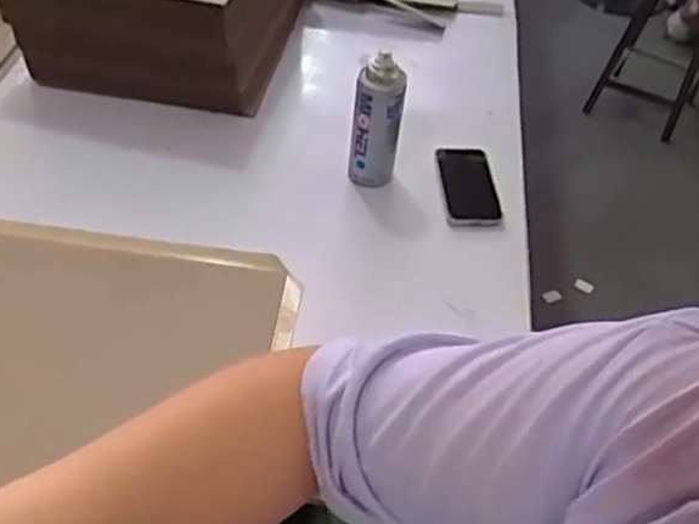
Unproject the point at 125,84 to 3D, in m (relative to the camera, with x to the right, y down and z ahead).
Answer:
(-0.343, -0.270, 1.120)

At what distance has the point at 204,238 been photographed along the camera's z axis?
1.160m

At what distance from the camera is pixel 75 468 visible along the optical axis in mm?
332

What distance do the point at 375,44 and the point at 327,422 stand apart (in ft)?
3.320

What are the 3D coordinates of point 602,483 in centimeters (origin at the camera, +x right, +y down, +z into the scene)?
(9.2, 8.1, 26.9)

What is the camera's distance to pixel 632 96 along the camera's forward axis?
8.411 ft

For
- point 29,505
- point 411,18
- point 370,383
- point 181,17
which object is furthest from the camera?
point 411,18

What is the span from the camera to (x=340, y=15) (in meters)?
1.356

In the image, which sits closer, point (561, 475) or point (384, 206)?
point (561, 475)

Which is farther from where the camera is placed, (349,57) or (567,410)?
(349,57)

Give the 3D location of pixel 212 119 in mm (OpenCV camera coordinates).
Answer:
(-207, -212, 1104)

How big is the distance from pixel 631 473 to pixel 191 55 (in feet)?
3.066

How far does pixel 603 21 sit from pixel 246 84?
78.48 inches

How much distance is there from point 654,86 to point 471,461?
101.06 inches

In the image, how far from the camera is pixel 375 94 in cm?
91.9

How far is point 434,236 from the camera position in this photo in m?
1.123

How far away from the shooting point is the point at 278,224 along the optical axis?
1.126m

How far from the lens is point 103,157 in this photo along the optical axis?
105.7 cm

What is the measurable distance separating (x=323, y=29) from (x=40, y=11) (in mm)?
476

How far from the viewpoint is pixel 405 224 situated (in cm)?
109.8

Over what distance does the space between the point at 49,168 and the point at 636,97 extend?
210.9cm

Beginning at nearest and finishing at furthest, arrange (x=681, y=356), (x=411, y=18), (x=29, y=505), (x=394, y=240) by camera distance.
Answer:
(x=681, y=356), (x=29, y=505), (x=394, y=240), (x=411, y=18)

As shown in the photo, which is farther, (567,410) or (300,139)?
(300,139)
